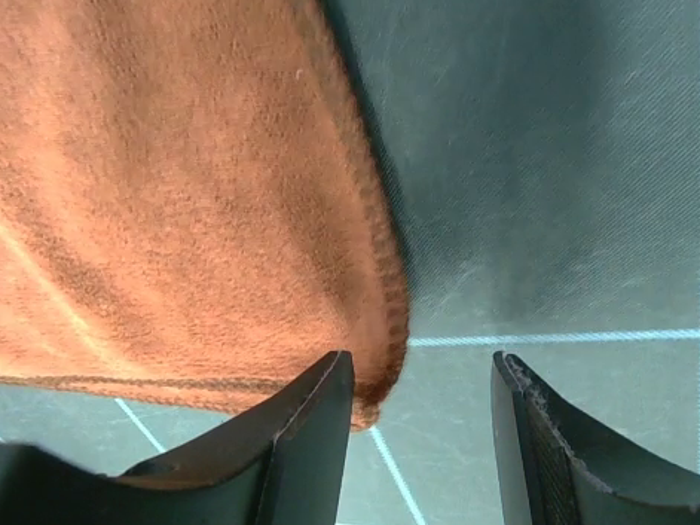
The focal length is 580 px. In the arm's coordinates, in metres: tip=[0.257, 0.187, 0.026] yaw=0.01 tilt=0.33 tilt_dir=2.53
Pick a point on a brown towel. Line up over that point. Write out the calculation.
Brown towel: at (171, 231)
Going straight down, the gripper lands at: (435, 328)
Gap right in the image ≈ -0.068 m
Gap up in the image ≈ 0.027 m
Image right, in the arm's axes = (cos(yaw), sin(yaw)) = (cos(0.01), sin(0.01)) = (1.000, 0.010)
Image up, in the arm's axes = (-sin(yaw), cos(yaw)) = (-0.010, 1.000)
Move = gap right * image right + gap up * image up = -0.068 * (1.000, 0.010) + 0.027 * (-0.010, 1.000) = (-0.068, 0.026) m
New position = tip + move = (0.257, 0.187) + (-0.068, 0.026) = (0.189, 0.213) m
Distance to move = sqrt((-0.068)^2 + 0.026^2) = 0.073 m
Lined up to begin with (within 0.02 m)? 0.073 >= 0.02, so no
